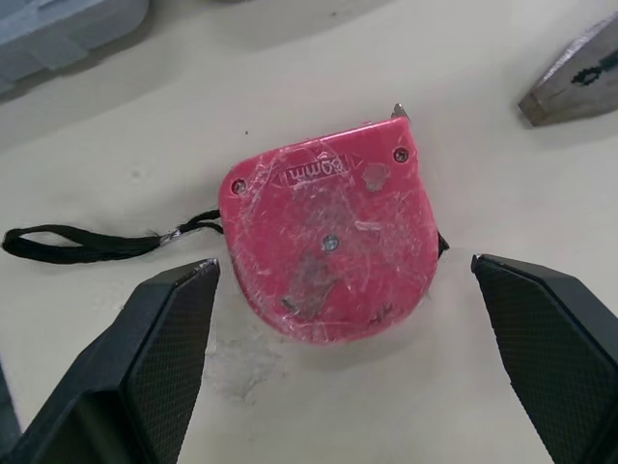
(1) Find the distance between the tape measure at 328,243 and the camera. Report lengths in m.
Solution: Roughly 0.101 m from the viewpoint.
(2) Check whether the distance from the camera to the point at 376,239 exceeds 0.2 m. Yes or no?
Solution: no
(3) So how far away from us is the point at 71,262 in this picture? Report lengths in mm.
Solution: 116 mm.
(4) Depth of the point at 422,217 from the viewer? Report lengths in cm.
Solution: I'd say 10.1 cm.
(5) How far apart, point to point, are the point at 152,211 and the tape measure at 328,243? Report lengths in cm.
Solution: Around 5.8 cm, point to point.
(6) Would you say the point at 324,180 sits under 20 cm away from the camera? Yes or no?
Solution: yes
